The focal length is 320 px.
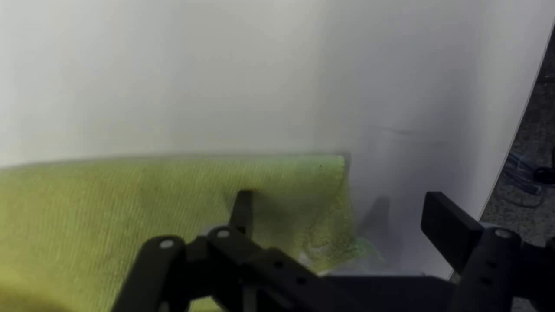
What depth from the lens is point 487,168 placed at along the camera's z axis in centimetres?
19.3

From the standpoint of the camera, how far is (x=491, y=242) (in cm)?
10.8

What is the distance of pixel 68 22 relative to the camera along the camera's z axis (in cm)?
14.5

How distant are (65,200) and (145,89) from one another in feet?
0.214

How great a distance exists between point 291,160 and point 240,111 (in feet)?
0.121

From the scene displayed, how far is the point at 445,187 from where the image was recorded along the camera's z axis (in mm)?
191

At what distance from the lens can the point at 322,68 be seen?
0.547 ft

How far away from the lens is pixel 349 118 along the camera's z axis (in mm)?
175

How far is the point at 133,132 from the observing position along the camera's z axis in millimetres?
159

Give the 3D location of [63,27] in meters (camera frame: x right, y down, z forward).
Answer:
(-0.098, -0.059, 0.145)

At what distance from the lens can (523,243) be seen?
0.376 feet

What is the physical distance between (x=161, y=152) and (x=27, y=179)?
0.062 metres

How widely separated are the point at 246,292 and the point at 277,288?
18mm

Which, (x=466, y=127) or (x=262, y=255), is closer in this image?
(x=262, y=255)

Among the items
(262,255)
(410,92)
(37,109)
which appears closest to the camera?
(262,255)

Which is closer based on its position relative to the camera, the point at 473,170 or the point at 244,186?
the point at 244,186

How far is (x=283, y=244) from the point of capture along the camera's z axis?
179 millimetres

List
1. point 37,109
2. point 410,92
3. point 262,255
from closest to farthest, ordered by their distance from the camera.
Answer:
point 262,255 < point 37,109 < point 410,92

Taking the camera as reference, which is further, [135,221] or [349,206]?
[349,206]

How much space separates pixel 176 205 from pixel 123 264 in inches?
1.61

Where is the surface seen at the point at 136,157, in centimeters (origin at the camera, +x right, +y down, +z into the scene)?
(-7.3, 0.0, 16.2)

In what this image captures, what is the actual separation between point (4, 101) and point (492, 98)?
0.253m

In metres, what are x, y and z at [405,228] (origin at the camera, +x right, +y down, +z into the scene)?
(0.077, 0.043, 0.194)
